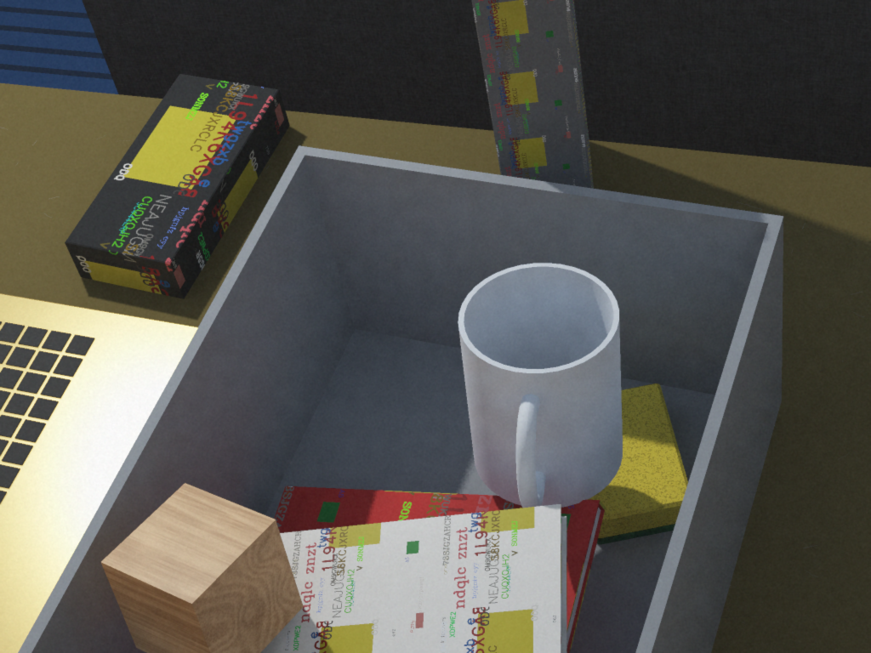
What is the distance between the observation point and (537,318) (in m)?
0.950

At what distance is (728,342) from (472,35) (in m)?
0.592

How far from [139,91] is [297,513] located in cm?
81.7

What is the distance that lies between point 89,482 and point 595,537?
0.354 m

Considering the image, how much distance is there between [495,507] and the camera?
0.961 meters

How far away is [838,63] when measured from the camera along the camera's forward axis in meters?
1.434

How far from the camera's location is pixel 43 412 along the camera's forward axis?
113.5 cm

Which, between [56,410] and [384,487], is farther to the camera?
[56,410]

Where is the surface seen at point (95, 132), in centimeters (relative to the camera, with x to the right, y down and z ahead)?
(-27.1, -15.5, 133.5)

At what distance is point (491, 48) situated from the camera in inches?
37.24

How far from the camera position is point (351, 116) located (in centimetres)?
166.2

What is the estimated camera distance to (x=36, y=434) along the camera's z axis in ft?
3.686

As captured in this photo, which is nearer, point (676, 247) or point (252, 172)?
point (676, 247)

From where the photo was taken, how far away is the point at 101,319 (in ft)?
3.888

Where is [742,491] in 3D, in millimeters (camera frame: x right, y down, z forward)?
(178, 95, 971)

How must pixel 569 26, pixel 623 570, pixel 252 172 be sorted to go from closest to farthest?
1. pixel 569 26
2. pixel 623 570
3. pixel 252 172

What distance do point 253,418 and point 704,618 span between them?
0.299 meters

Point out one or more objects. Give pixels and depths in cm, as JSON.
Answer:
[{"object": "box", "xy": [179, 185], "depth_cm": 122.3}]
